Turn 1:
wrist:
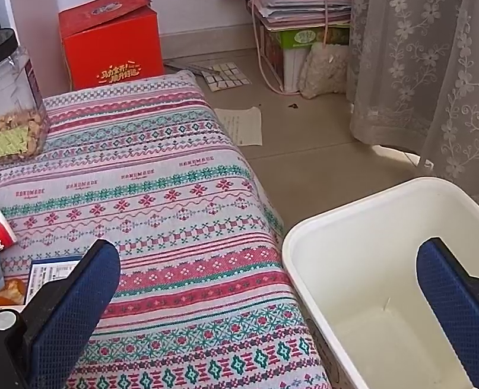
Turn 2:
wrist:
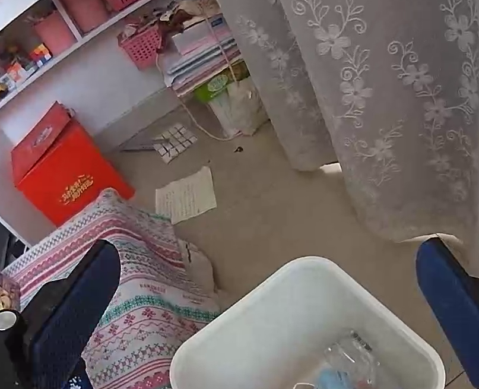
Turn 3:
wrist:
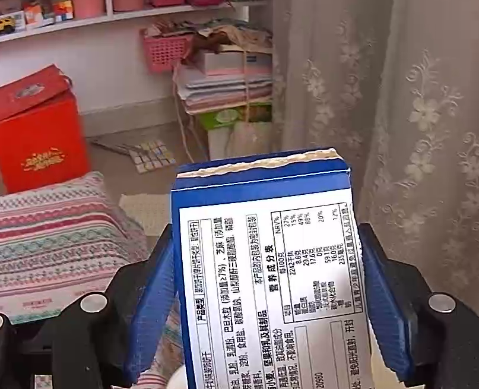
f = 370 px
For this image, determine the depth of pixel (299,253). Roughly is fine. ~10 cm.
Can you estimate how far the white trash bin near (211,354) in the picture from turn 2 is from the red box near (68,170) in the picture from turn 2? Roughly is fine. ~75 cm.
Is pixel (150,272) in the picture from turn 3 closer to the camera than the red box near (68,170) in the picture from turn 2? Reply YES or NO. YES.
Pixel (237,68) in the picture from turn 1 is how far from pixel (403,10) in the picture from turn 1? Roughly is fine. ~69 cm.
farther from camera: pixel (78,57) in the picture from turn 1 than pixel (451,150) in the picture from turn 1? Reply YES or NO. YES.
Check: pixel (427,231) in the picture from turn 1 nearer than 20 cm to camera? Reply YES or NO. NO.
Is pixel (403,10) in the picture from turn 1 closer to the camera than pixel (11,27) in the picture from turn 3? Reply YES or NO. YES.
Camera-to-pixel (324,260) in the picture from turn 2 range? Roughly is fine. ~38 cm.
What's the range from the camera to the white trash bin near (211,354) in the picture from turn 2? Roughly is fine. ~40 cm.
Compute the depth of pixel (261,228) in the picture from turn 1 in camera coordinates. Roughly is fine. ~35 cm.
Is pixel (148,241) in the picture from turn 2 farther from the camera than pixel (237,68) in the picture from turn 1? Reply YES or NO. NO.
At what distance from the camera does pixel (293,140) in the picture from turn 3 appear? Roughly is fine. ~72 cm.
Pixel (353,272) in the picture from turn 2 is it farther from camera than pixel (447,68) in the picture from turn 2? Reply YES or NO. YES.
